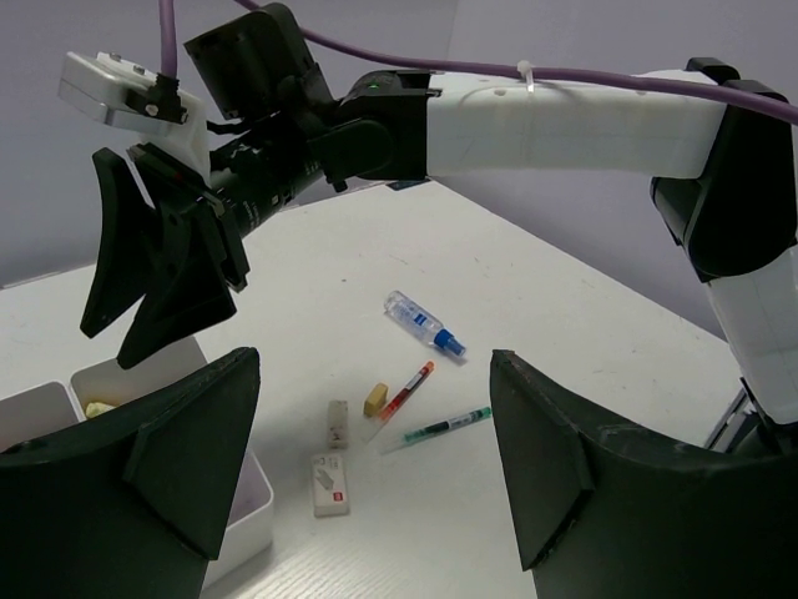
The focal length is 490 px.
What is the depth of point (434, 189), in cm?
101.4
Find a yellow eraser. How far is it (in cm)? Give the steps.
Location: (374, 399)
Endpoints: (366, 415), (385, 384)
Size in the image = sqrt((385 - 366)^2 + (415 - 384)^2) = 36 px
Real size ≈ 3.9 cm
Depth = focal length * real size / size in the image = 490 * 3.9 / 36 = 53.1 cm
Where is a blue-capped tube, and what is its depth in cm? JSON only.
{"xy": [424, 322], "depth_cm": 63.4}
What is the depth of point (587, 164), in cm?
31.1
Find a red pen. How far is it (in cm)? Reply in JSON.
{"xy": [408, 389], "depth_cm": 56.6}
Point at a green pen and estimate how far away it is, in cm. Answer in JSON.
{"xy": [443, 428], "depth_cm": 53.2}
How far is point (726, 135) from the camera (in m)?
0.28
